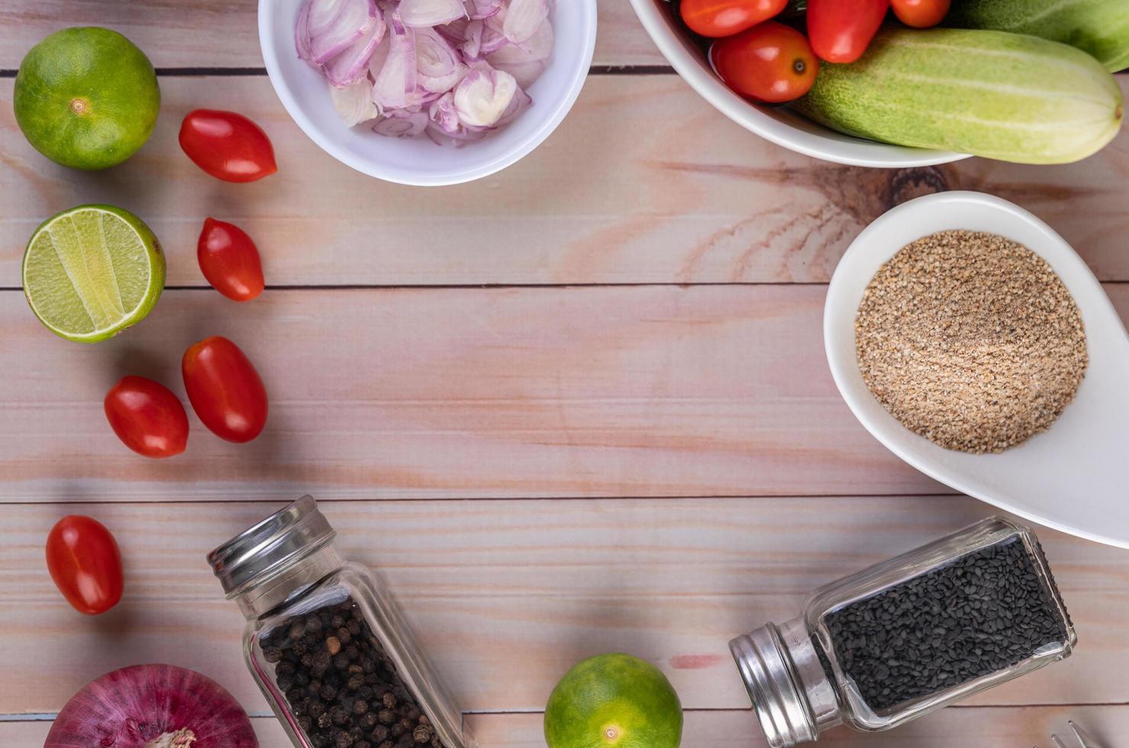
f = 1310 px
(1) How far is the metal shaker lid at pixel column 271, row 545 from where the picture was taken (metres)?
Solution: 0.412
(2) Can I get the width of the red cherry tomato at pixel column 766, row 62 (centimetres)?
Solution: 2.4
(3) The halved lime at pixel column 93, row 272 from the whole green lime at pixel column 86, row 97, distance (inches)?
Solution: 2.2
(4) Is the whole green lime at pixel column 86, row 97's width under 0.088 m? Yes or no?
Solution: Yes.
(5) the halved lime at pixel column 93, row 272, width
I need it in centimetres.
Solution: 4.6
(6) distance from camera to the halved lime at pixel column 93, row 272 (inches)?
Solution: 16.4
